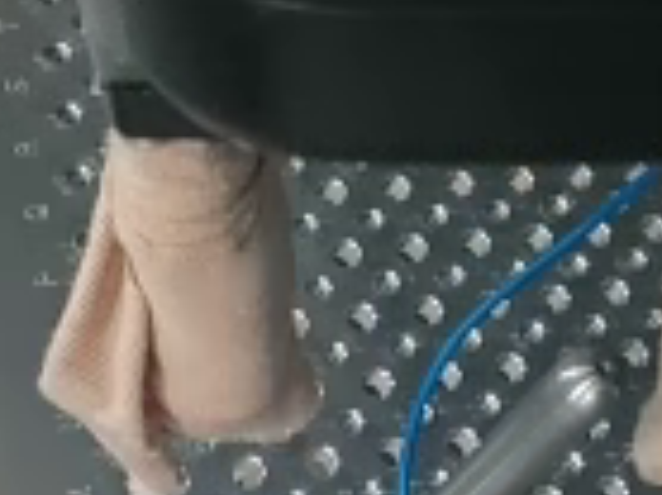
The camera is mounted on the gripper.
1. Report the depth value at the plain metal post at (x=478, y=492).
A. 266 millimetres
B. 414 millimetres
A.
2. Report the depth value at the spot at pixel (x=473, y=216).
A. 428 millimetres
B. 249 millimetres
A.
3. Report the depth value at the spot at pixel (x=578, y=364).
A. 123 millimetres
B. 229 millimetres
B.
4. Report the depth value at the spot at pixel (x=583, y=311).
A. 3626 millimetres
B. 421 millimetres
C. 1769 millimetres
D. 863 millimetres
B.
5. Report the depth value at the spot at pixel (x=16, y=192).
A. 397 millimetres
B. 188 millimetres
A.
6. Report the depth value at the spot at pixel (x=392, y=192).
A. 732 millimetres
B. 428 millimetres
B.
